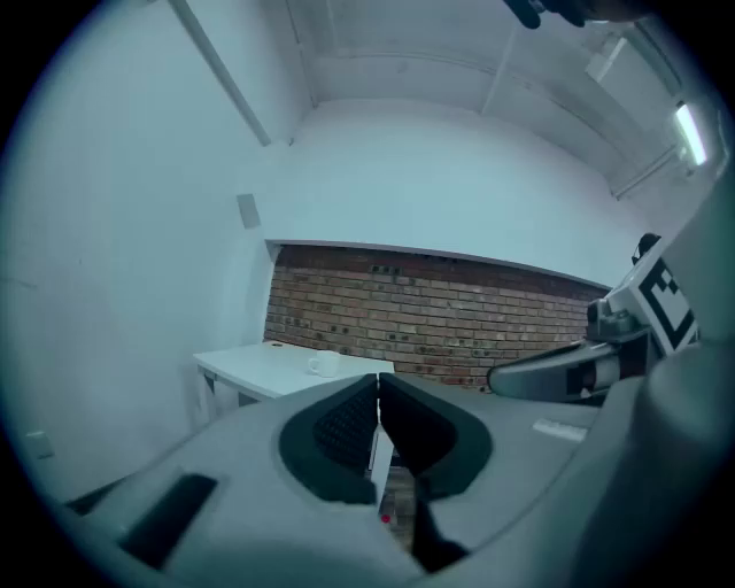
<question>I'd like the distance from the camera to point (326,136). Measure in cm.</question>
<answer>Roughly 107.4 cm.</answer>
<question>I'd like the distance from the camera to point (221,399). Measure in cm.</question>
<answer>Roughly 70.9 cm.</answer>
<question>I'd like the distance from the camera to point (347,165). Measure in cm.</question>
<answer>Roughly 101.0 cm.</answer>
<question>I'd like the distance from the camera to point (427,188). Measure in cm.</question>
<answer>Roughly 94.6 cm.</answer>
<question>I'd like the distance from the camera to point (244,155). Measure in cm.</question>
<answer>Roughly 75.8 cm.</answer>
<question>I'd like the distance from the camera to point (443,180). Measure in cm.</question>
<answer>Roughly 94.6 cm.</answer>
